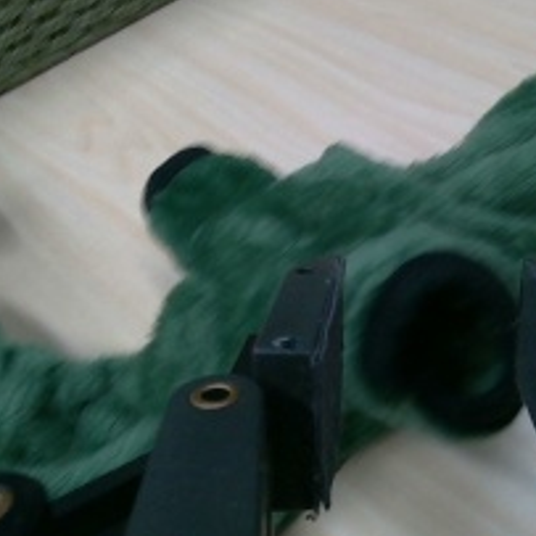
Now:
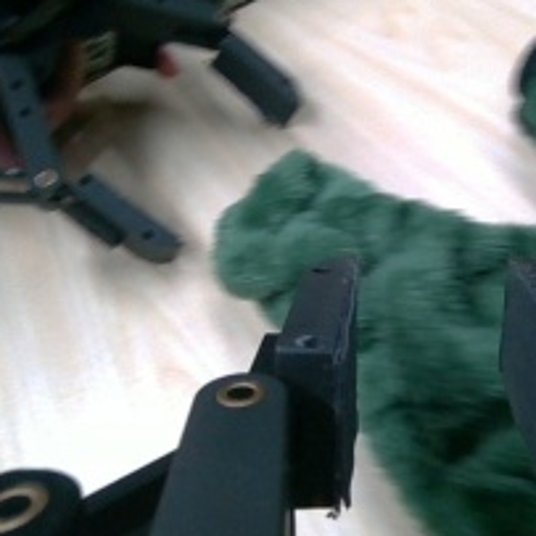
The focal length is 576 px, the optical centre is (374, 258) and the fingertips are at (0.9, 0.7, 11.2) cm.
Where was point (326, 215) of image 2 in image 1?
out of view
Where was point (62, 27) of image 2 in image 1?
out of view
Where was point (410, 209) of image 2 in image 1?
[12, 357]
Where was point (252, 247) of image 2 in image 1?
out of view
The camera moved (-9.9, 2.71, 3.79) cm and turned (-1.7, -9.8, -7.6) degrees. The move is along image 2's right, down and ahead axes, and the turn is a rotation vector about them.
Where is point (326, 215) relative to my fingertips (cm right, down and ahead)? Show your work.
Same point in image 1: out of view, so can't triangulate
Depth ≈ 18.3 cm
Right of the camera = (x - centre x) · depth / focal length = (326 - 374) · 18.3 / 576 = -1.5 cm
Down from the camera = (y - centre y) · depth / focal length = (215 - 258) · 18.3 / 576 = -1.4 cm
From the fingertips = (right, down, depth) - fingertips = (-1.5, -1.4, 18.3) - (0.9, 0.7, 11.2) = (-2.4, -2.1, 7.1) cm
Between the fingers? no
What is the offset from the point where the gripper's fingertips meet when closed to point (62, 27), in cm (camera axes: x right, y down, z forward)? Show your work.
Same point in image 1: out of view, so can't triangulate
Depth ≈ 21.2 cm
Right of the camera ≈ -11.6 cm
Down from the camera ≈ -8.6 cm
From the fingertips = (right, down, depth) - fingertips = (-11.6, -8.6, 21.2) - (0.9, 0.7, 11.2) = (-12.5, -9.3, 10.0) cm
Between the fingers? no
